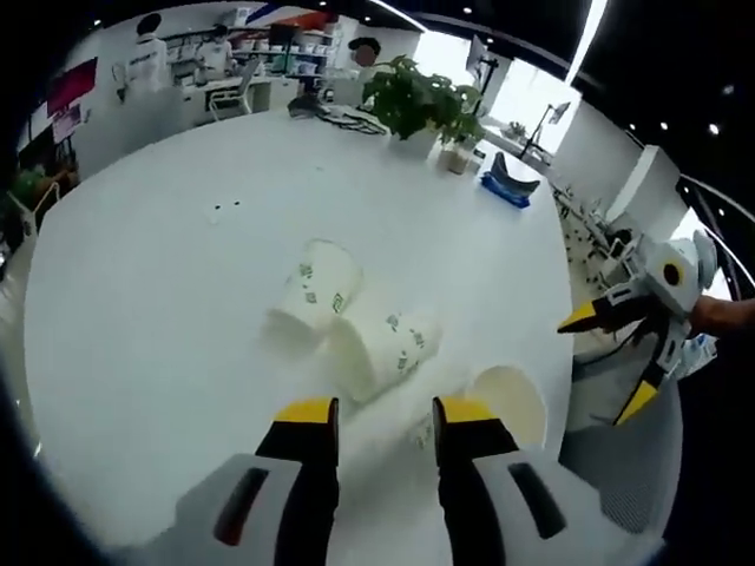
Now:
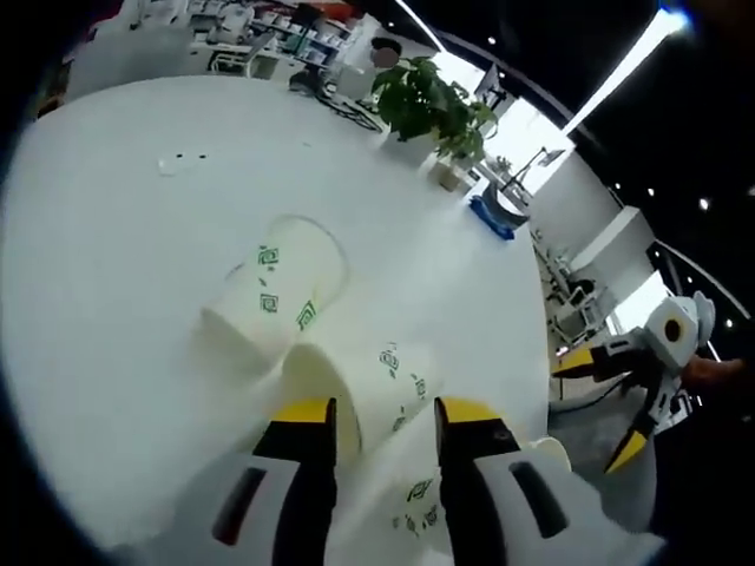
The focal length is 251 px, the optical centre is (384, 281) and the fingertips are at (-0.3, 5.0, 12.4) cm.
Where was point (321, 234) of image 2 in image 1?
[338, 250]
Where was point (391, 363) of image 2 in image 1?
[393, 322]
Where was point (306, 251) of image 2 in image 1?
[330, 261]
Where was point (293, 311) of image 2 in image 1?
[328, 301]
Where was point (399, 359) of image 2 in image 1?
[399, 319]
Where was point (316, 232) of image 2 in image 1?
[334, 249]
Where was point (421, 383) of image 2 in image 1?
[419, 335]
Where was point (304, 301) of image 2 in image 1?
[334, 293]
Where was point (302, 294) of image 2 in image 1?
[332, 289]
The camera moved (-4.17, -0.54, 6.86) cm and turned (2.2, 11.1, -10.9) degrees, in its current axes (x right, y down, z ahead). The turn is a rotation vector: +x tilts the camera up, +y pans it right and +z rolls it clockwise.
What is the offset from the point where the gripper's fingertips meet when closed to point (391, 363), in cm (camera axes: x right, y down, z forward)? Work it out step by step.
In image 1: (393, 322)
Lens distortion: small
With the camera's turn undone = (393, 322) rotated by (-2.2, -11.1, 10.9) degrees = (335, 329)
Disparity in x = 335 - 391 = -56 px
Pixels from centre = 335 - 384 = -49 px
Depth = (focal length * move right - pixels from centre * move ahead) / disparity = (251 * (-4.17) - (-49) * 6.86) / (-56) = (-1046.67 - (-336.14)) / (-56) = -710.53 / (-56) = 12.7 cm
Right of the camera ≈ 0.4 cm
Down from the camera ≈ 4.4 cm
Offset = (right, down, depth) - fingertips = (0.4, 4.4, 12.7) - (-0.3, 5.0, 12.4) = (0.7, -0.6, 0.3) cm
Between the fingers? yes
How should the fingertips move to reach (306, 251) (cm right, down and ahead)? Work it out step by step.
In image 1: (330, 261)
Lens distortion: small
With the camera's turn undone = (330, 261) rotated by (-2.2, -11.1, 10.9) degrees = (281, 254)
Disparity in x = 281 - 306 = -25 px
Pixels from centre = 281 - 384 = -103 px
Depth = (focal length * move right - pixels from centre * move ahead) / disparity = (251 * (-4.17) - (-103) * 6.86) / (-25) = (-1046.67 - (-706.58)) / (-25) = -340.09 / (-25) = 13.6 cm
Right of the camera ≈ -4.4 cm
Down from the camera ≈ -1.7 cm
Offset = (right, down, depth) - fingertips = (-4.4, -1.7, 13.6) - (-0.3, 5.0, 12.4) = (-4.1, -6.7, 1.2) cm
Between the fingers? no
